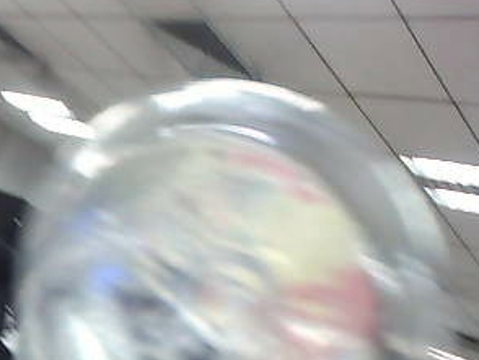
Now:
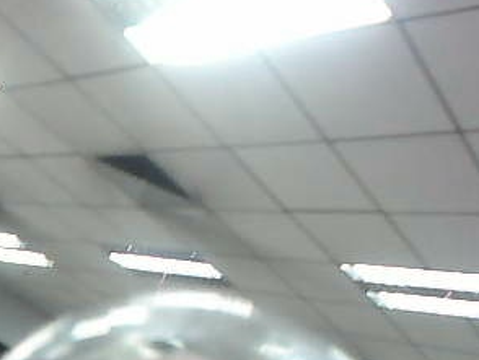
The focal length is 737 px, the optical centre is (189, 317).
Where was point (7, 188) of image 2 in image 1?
[60, 51]
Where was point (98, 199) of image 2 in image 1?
[153, 70]
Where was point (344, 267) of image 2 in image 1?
[405, 160]
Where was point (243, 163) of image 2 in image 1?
[310, 39]
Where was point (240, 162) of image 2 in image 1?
[306, 37]
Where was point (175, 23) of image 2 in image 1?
out of view
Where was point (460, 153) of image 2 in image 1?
out of view
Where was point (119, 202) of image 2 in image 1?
[175, 74]
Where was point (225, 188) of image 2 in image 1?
[288, 65]
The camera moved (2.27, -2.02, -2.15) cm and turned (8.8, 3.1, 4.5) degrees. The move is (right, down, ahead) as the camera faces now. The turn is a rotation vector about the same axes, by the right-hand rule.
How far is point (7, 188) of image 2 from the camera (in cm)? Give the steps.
In image 1: (60, 51)
Lens distortion: small
With the camera's turn undone = (60, 51) rotated by (-8.8, -3.1, -4.5) degrees = (9, 183)
Disparity in y = 183 - 188 = -5 px, too small to triangulate
Depth by eye ~ 541.9 cm
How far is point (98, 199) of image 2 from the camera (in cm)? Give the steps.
In image 1: (153, 70)
Lens distortion: small
With the camera's turn undone = (153, 70) rotated by (-8.8, -3.1, -4.5) degrees = (101, 195)
Disparity in y = 195 - 199 = -4 px, too small to triangulate
Depth by eye ~ 496.7 cm
